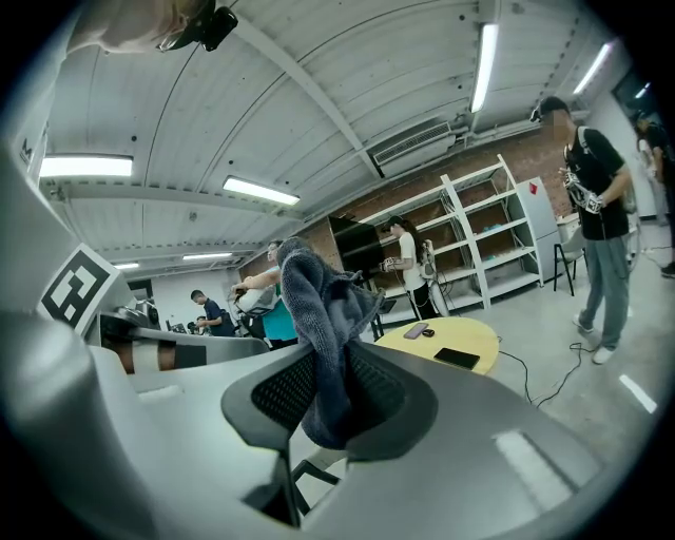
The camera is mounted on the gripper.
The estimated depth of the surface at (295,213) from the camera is 336 cm.
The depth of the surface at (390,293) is 238 cm.
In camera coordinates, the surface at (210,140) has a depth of 106 cm.
